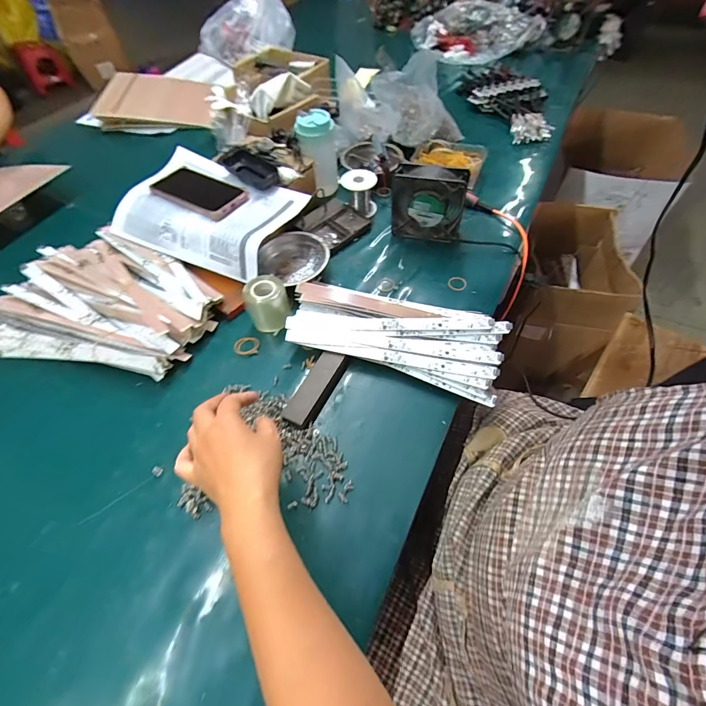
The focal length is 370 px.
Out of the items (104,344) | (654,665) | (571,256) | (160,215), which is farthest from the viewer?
(571,256)

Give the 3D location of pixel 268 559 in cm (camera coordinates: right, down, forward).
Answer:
(-6.2, 15.2, 27.1)

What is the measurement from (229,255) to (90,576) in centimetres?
43.6

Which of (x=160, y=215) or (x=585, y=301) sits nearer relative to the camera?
(x=160, y=215)

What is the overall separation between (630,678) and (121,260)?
0.755 metres

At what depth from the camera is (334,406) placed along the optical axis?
48.8cm

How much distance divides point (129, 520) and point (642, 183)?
5.254 feet

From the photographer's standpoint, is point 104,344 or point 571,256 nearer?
point 104,344

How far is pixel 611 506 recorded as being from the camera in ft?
0.741

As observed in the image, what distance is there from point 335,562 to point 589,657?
9.86 inches

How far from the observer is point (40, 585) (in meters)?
0.382

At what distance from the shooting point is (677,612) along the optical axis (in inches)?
6.40

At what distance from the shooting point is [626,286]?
99.7 cm

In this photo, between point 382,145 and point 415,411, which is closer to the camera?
point 415,411

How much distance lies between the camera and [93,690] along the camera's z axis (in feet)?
1.108

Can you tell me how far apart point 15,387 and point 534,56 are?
1.625m

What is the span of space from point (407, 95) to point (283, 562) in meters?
0.883

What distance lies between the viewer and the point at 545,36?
1202 mm

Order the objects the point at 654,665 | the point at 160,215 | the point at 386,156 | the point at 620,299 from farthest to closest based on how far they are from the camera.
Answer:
the point at 620,299
the point at 386,156
the point at 160,215
the point at 654,665

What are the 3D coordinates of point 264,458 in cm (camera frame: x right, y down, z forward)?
(-7.9, 9.5, 33.0)

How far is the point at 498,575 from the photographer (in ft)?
1.048

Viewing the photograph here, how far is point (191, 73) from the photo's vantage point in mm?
1295

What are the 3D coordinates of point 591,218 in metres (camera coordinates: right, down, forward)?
(0.748, -0.422, 1.150)
